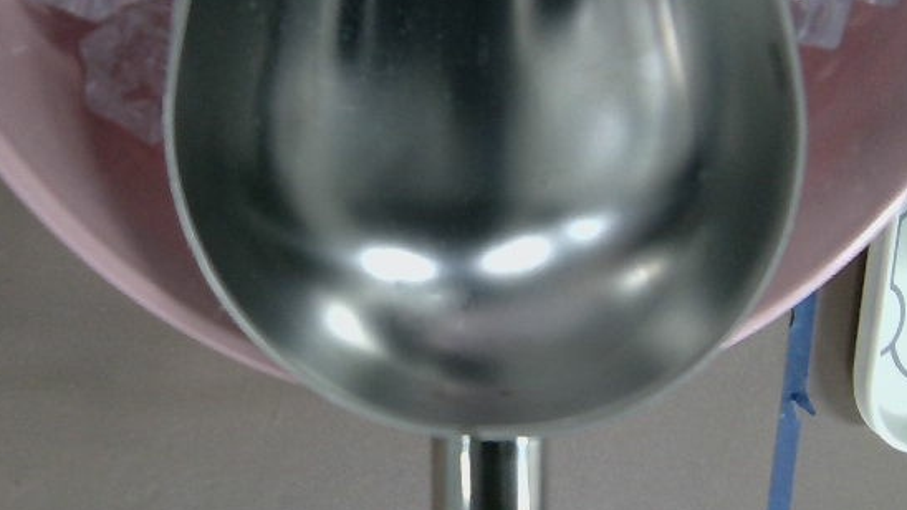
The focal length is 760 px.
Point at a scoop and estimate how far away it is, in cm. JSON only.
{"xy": [487, 174], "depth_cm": 13.7}
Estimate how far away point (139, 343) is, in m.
0.212
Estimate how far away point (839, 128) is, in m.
0.160
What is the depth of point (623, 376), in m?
0.122
